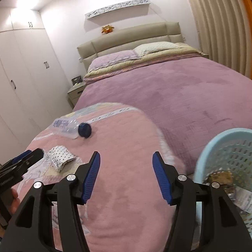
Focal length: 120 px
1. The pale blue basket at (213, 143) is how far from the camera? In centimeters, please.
Somewhere near 20.4 centimeters.
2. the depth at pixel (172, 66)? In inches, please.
Its depth is about 44.8 inches.
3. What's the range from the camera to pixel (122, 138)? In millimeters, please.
Looks like 272 millimeters.
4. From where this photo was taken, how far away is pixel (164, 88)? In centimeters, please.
Close to 78.3 centimeters.
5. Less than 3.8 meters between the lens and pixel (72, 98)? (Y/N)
Y
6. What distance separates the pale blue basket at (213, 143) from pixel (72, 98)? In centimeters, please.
That's roughly 222.6 centimeters.
